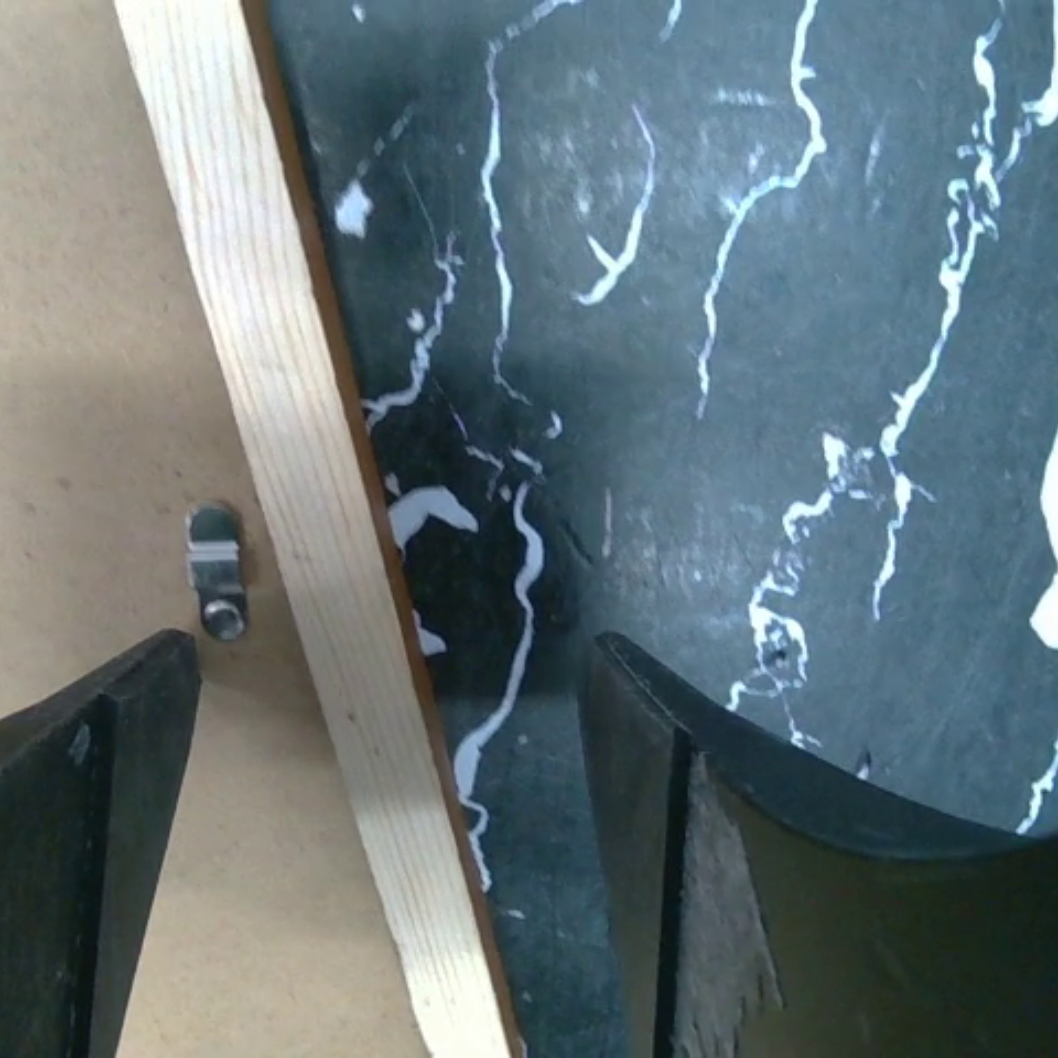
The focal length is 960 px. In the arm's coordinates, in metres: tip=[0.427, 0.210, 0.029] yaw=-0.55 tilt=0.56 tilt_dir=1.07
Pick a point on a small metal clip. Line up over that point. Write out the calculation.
Small metal clip: at (212, 527)
Going straight down, the gripper lands at: (381, 651)
Offset right in the image ≈ -0.025 m
Offset up in the image ≈ 0.018 m
Image right, in the arm's axes = (cos(yaw), sin(yaw)) = (cos(-0.55), sin(-0.55)) = (0.853, -0.523)
Image up, in the arm's axes = (-sin(yaw), cos(yaw)) = (0.523, 0.853)
Move = offset right × image right + offset up × image up = -0.025 × (0.853, -0.523) + 0.018 × (0.523, 0.853) = (-0.012, 0.028) m
Target = tip + move = (0.427, 0.210) + (-0.012, 0.028) = (0.415, 0.238) m
Distance to move = √((-0.012)² + 0.028²) = 0.030 m
Already lined up (within 0.02 m)? 0.030 ≥ 0.02, so no
